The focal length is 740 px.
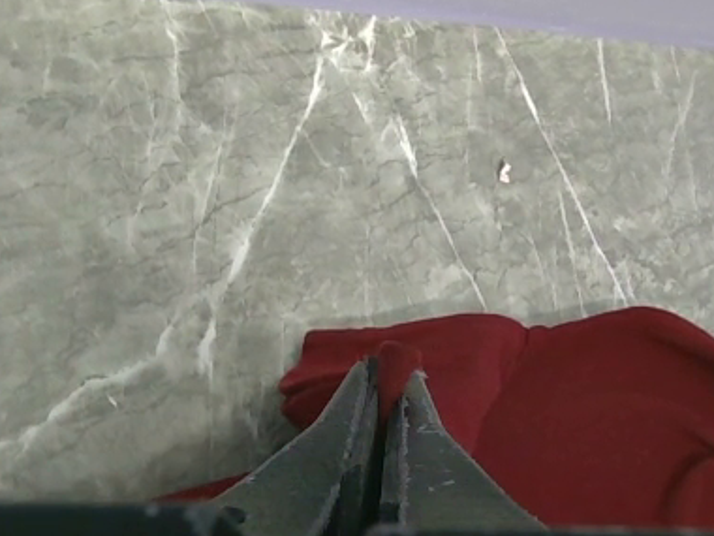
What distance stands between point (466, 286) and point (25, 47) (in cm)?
20.7

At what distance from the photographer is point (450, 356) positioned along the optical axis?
0.311 meters

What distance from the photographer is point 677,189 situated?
1.518 ft

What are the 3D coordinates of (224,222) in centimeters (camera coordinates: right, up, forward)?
(-5.2, 1.8, 30.0)

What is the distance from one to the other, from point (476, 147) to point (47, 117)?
0.204 metres

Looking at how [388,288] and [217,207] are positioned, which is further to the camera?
[388,288]

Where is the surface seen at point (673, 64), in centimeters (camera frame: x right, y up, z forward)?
(22.5, 14.4, 50.9)

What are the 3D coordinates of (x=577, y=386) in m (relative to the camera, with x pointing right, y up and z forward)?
(0.109, -0.058, 0.354)

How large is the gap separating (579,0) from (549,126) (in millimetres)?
85

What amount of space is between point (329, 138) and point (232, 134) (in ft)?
0.153

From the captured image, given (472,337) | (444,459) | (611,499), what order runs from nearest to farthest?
(444,459), (472,337), (611,499)

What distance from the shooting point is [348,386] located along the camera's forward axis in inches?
5.10

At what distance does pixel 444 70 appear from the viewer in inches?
15.42

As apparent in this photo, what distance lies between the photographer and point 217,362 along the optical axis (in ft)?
0.915

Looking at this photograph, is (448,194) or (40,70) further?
(448,194)

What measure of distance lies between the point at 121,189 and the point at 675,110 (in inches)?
14.89

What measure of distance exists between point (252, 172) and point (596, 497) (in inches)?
8.67

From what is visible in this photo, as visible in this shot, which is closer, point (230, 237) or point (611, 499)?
point (230, 237)

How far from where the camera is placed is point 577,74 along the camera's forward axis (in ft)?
1.473

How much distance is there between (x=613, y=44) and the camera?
481mm

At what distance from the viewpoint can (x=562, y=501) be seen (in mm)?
331

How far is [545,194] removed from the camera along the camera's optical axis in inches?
15.68

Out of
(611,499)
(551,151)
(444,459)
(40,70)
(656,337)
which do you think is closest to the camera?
(444,459)
